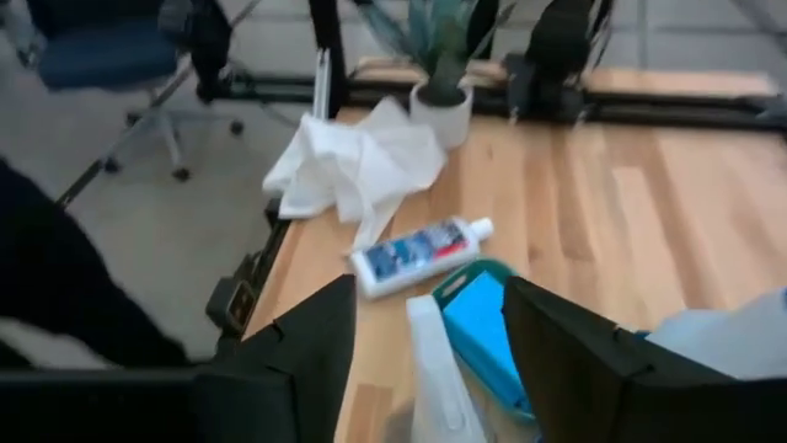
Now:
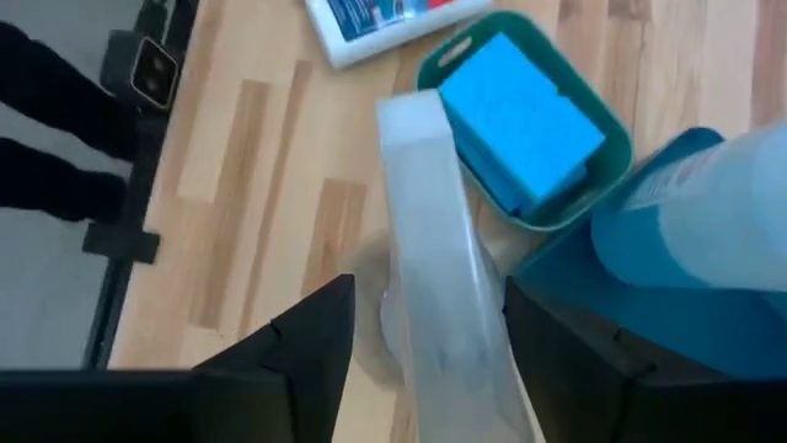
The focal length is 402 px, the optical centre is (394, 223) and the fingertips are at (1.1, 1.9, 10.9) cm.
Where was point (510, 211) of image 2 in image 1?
[512, 402]
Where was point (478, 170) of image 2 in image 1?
[479, 370]
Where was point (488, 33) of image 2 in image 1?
[477, 272]
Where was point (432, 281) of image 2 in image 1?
[439, 380]
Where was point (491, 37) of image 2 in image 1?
[478, 275]
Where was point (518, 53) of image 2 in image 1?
[498, 284]
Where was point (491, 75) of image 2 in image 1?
[480, 299]
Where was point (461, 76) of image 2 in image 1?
[459, 301]
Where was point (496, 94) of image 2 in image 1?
[485, 312]
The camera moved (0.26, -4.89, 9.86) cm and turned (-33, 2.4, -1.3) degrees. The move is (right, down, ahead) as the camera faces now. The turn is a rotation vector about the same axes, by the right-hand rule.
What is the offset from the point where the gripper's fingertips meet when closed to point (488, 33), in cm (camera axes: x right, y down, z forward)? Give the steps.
Same point in image 1: (477, 272)
Lens distortion: small
With the camera's turn undone = (477, 272) rotated by (33, -2.4, 1.3) degrees = (468, 29)
Disparity in x = 468 - 488 = -20 px
Pixels from centre = 468 - 394 = 74 px
Depth = (focal length × move right - pixels from centre × move ahead) / disparity = (402 × 0.26 - 74 × 9.86) / (-20) = (104.52 - 729.64) / (-20) = -625.12 / (-20) = 31.3 cm
Right of the camera = (x - centre x) × depth / focal length = (488 - 394) × 31.3 / 402 = 7.3 cm
Down from the camera = (y - centre y) × depth / focal length = (33 - 223) × 31.3 / 402 = -14.8 cm
From the fingertips = (right, down, depth) - fingertips = (7.3, -14.8, 31.3) - (1.1, 1.9, 10.9) = (6.2, -16.7, 20.4) cm
If I closed now, would that point be between the fingertips? no
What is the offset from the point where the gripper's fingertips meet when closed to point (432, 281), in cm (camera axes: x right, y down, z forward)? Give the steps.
Same point in image 1: (439, 380)
Lens distortion: small
With the camera's turn undone = (439, 380) rotated by (33, -2.4, 1.3) degrees = (419, 141)
Disparity in y = 141 - 281 = -140 px
Pixels from centre = 141 - 223 = -82 px
Depth = (focal length × move down - pixels from centre × move ahead) / disparity = (402 × (-4.89) - (-82) × 9.86) / (-140) = (-1965.78 - (-808.52)) / (-140) = -1157.26 / (-140) = 8.3 cm
Right of the camera = (x - centre x) × depth / focal length = (432 - 394) × 8.3 / 402 = 0.8 cm
Down from the camera = (y - centre y) × depth / focal length = (281 - 223) × 8.3 / 402 = 1.2 cm
From the fingertips = (right, down, depth) - fingertips = (0.8, 1.2, 8.3) - (1.1, 1.9, 10.9) = (-0.3, -0.7, -2.6) cm
If I closed now, would that point be between the fingertips? maybe
